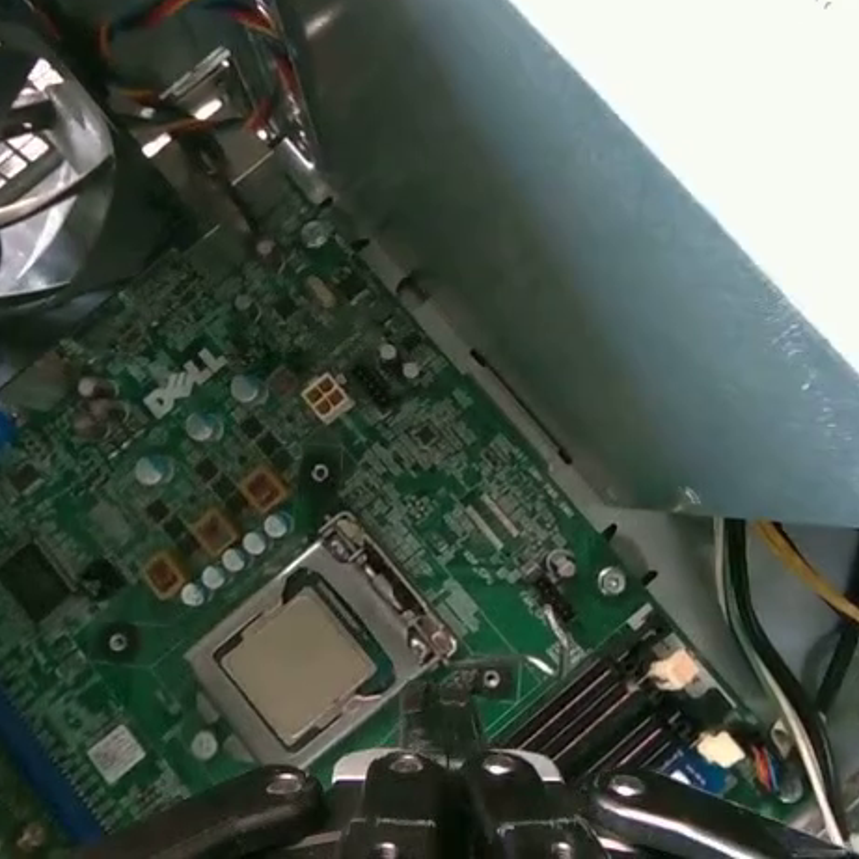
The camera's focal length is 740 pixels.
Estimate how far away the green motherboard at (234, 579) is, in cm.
21.2
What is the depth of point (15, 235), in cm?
15.7
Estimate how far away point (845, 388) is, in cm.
7.5
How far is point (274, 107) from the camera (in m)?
0.200
